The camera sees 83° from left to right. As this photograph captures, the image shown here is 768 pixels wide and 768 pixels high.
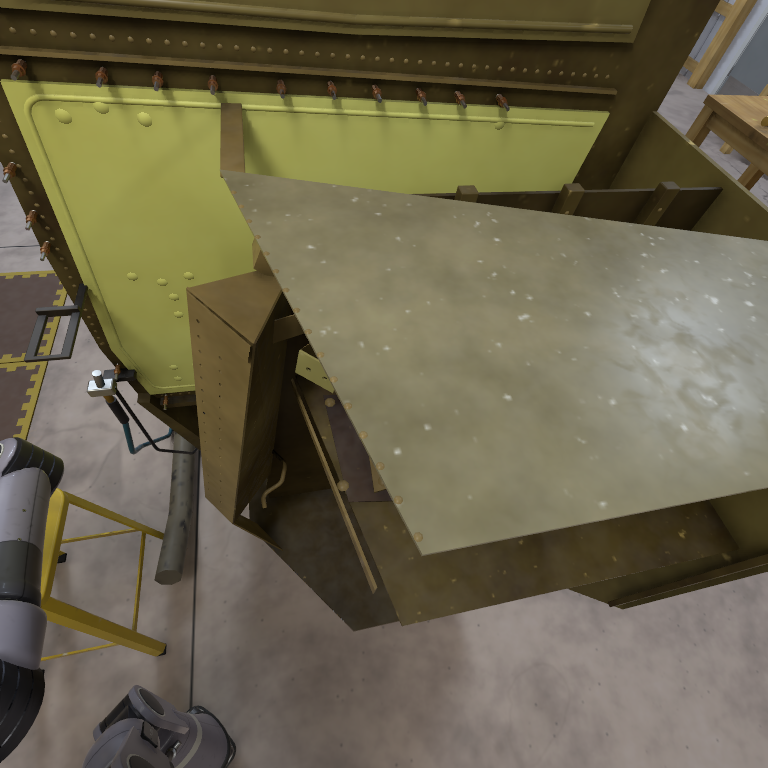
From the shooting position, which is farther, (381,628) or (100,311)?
(381,628)

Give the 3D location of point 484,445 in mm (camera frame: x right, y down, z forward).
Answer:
(81, 50, 349)

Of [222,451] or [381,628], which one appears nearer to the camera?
[222,451]

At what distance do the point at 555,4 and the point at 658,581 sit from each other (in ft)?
3.428

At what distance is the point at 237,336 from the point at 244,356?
0.026m

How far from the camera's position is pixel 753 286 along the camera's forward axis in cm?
50.9

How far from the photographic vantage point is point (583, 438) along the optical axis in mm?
363

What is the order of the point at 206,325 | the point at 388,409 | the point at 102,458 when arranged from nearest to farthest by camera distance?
1. the point at 388,409
2. the point at 206,325
3. the point at 102,458

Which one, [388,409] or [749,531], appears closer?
[388,409]

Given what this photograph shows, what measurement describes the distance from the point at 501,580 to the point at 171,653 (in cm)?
126.4

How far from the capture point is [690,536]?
72.2 centimetres

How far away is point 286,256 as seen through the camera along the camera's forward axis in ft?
1.491

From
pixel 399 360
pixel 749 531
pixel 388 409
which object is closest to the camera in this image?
pixel 388 409

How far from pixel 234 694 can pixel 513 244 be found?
1.533m

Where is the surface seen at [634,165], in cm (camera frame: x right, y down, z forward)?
(48.9, -42.6, 84.3)

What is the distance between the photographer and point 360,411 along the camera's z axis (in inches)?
13.99

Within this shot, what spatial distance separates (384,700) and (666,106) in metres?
5.704

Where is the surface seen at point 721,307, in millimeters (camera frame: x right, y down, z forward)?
(375, -85, 480)

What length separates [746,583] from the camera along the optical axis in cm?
170.5

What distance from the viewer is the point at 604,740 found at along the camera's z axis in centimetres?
137.2

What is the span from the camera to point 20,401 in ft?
5.970

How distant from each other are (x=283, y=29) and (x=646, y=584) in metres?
1.203

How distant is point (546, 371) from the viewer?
401mm
